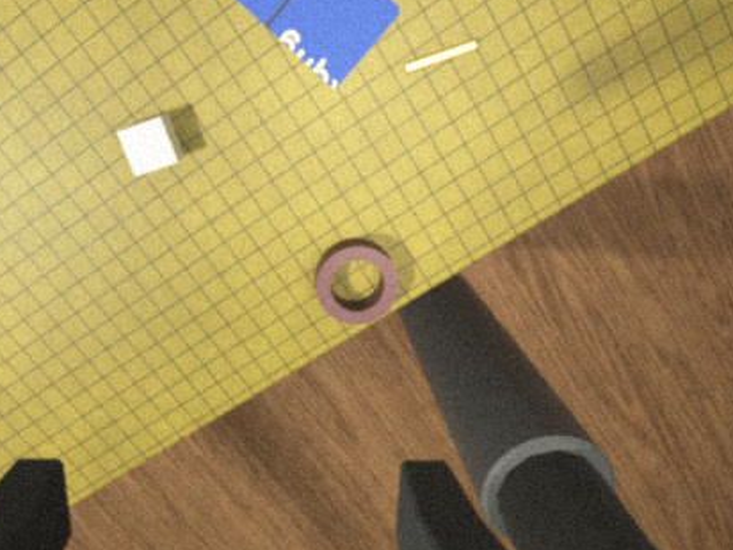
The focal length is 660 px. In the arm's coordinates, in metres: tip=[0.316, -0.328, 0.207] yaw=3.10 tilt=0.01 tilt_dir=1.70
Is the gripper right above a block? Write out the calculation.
Block: at (152, 145)
Going straight down, the gripper lands at: (267, 200)
Gap right in the picture ≈ -0.061 m
Gap up in the picture ≈ 0.034 m
Picture right, in the arm's axes = (cos(yaw), sin(yaw)) = (cos(3.10), sin(3.10)) = (-0.999, 0.042)
Picture up, in the arm's axes = (-sin(yaw), cos(yaw)) = (-0.042, -0.999)
Move = gap right × picture right + gap up × picture up = -0.061 × (-0.999, 0.042) + 0.034 × (-0.042, -0.999) = (0.060, -0.037) m
Target = tip + move = (0.316, -0.328) + (0.060, -0.037) = (0.376, -0.365) m
Distance to move = √(0.060² + (-0.037)²) = 0.070 m
Lined up (within 0.02 m)? 0.070 ≥ 0.02, so no
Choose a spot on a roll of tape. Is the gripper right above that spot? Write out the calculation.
Roll of tape: at (369, 303)
Going straight down, the gripper lands at: (267, 200)
Gap right in the picture ≈ 0.063 m
Gap up in the picture ≈ -0.060 m
Picture right, in the arm's axes = (cos(yaw), sin(yaw)) = (cos(3.10), sin(3.10)) = (-0.999, 0.042)
Picture up, in the arm's axes = (-sin(yaw), cos(yaw)) = (-0.042, -0.999)
Move = gap right × picture right + gap up × picture up = 0.063 × (-0.999, 0.042) + (-0.060) × (-0.042, -0.999) = (-0.060, 0.063) m
Target = tip + move = (0.316, -0.328) + (-0.060, 0.063) = (0.256, -0.265) m
Distance to move = √((-0.060)² + 0.063²) = 0.087 m
Lined up (within 0.02 m)? 0.087 ≥ 0.02, so no
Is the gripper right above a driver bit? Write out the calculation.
Driver bit: at (440, 56)
Going straight down, the gripper lands at: (267, 200)
Gap right in the picture ≈ 0.095 m
Gap up in the picture ≈ 0.081 m
Picture right, in the arm's axes = (cos(yaw), sin(yaw)) = (cos(3.10), sin(3.10)) = (-0.999, 0.042)
Picture up, in the arm's axes = (-sin(yaw), cos(yaw)) = (-0.042, -0.999)
Move = gap right × picture right + gap up × picture up = 0.095 × (-0.999, 0.042) + 0.081 × (-0.042, -0.999) = (-0.098, -0.077) m
Target = tip + move = (0.316, -0.328) + (-0.098, -0.077) = (0.218, -0.405) m
Distance to move = √((-0.098)² + (-0.077)²) = 0.125 m
Lined up (within 0.02 m)? 0.125 ≥ 0.02, so no
